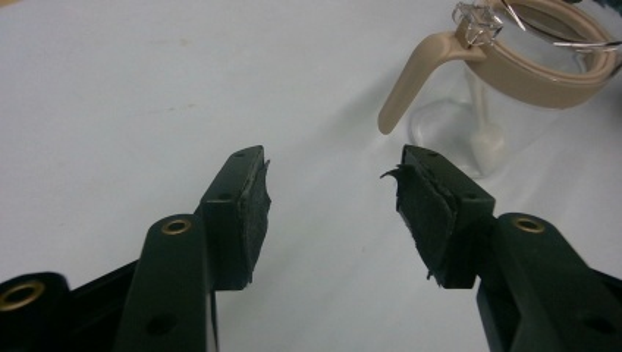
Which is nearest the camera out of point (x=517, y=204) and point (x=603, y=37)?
Going with point (x=603, y=37).

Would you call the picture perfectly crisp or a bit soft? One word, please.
Soft

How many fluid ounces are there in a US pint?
There are 16 US fluid ounces in a US pint.

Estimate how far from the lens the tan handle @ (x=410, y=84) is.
18.0 centimetres or so.

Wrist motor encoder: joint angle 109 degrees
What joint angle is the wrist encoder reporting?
109 degrees

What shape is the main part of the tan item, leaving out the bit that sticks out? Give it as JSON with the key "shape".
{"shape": "round ring"}

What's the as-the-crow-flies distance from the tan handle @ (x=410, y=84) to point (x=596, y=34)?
About 10.2 centimetres.

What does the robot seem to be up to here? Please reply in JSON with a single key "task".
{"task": "possibly reaching toward items on a white surface, with nothing held between the jaws yet"}

